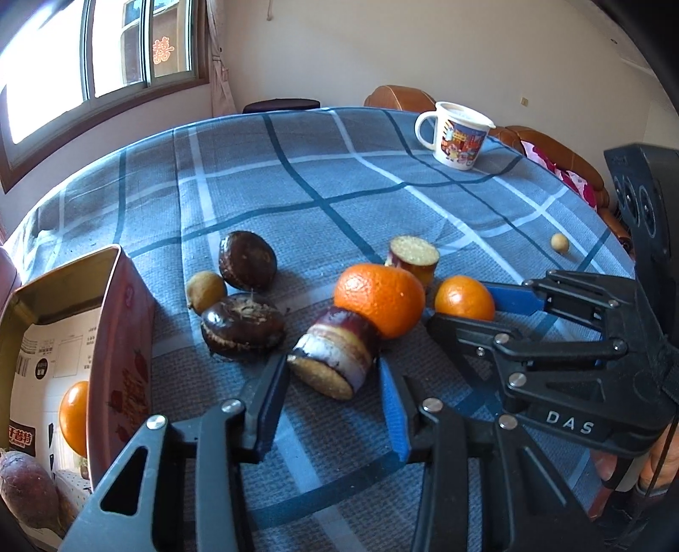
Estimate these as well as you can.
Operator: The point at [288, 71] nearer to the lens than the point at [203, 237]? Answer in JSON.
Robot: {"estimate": false}
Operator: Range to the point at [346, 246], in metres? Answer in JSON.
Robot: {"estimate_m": 0.198}
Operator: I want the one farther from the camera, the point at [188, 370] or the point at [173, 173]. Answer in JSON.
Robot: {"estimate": "point at [173, 173]"}
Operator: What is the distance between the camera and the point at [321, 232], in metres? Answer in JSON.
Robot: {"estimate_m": 0.208}
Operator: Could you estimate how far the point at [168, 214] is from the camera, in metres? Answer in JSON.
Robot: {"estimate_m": 0.219}
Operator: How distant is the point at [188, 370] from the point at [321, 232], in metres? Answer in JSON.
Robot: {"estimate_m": 0.143}
